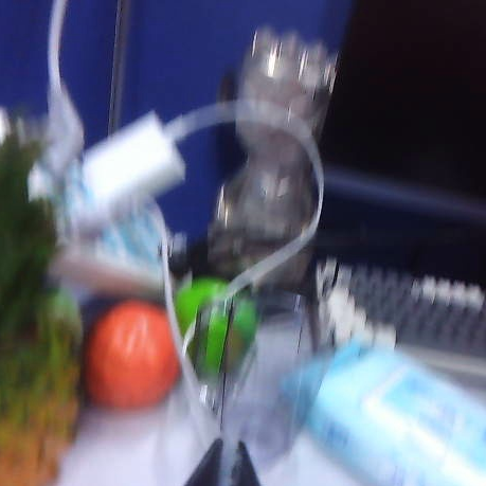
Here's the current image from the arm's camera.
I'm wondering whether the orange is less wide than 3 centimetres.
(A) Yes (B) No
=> B
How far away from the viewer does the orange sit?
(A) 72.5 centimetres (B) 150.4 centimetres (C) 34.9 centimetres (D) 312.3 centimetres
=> C
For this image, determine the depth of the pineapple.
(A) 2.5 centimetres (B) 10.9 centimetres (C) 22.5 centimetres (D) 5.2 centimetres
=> C
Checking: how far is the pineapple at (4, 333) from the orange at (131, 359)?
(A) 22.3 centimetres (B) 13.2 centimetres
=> B
